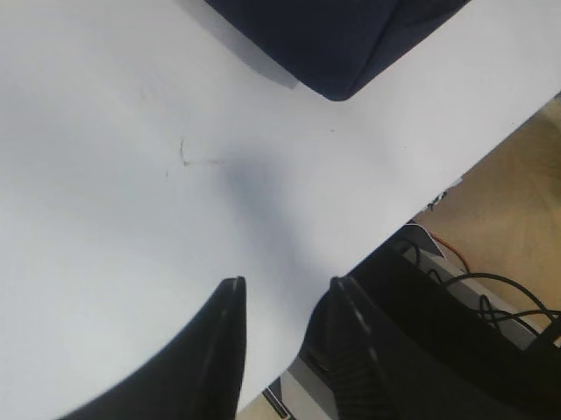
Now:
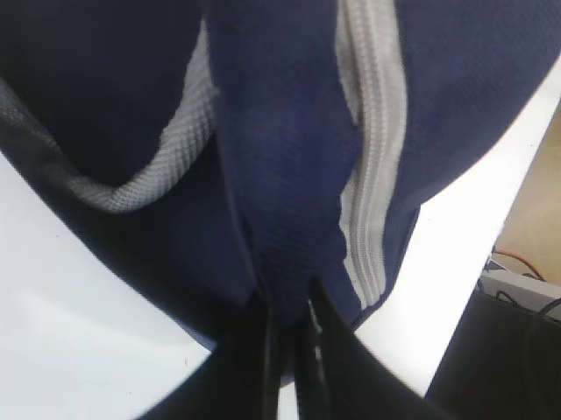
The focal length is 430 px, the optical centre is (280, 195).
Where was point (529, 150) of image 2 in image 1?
[507, 131]
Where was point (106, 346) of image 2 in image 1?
[103, 146]
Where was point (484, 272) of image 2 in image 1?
[425, 252]
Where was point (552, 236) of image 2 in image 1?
[496, 250]
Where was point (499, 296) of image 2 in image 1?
[430, 274]
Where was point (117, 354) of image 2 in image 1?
[110, 156]
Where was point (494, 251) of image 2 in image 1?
[442, 243]
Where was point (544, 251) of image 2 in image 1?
[484, 260]
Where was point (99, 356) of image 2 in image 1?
[94, 152]
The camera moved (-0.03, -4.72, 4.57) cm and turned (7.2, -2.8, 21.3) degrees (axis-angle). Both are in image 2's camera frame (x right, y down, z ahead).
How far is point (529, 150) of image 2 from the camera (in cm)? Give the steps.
Same point in image 1: (507, 131)
Lens distortion: small
With the camera's turn undone = (507, 131) rotated by (-7.2, 2.8, -21.3) degrees = (499, 102)
Disparity in y = 102 − 150 = -48 px
Pixels from centre = 102 − 195 = -93 px
Depth = (focal length × move down − pixels from centre × move ahead) ÷ disparity = (430 × (-4.72) − (-93) × 4.57) ÷ (-48) = (-2029.6 − (-425.01)) ÷ (-48) = -1604.59 ÷ (-48) = 33.4 cm
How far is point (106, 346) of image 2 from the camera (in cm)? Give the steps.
Same point in image 1: (103, 146)
Lens distortion: small
With the camera's turn undone = (103, 146) rotated by (-7.2, 2.8, -21.3) degrees = (130, 262)
Disparity in y = 262 − 346 = -84 px
Pixels from centre = 262 − 195 = 67 px
Depth = (focal length × move down − pixels from centre × move ahead) ÷ disparity = (430 × (-4.72) − 67 × 4.57) ÷ (-84) = (-2029.6 − 306.19) ÷ (-84) = -2335.79 ÷ (-84) = 27.8 cm
